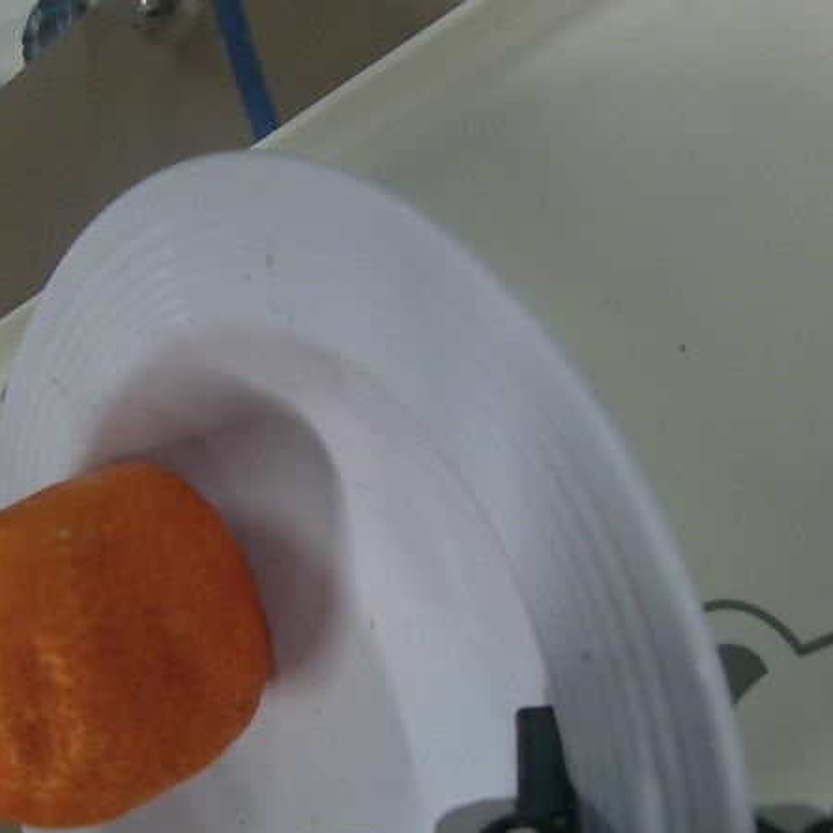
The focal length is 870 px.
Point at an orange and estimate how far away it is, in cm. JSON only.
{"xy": [90, 656], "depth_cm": 15.5}
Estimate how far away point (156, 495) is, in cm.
18.5
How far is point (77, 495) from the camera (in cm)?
17.7
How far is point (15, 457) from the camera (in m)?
0.21
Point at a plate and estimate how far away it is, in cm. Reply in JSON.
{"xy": [263, 328], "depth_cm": 15.1}
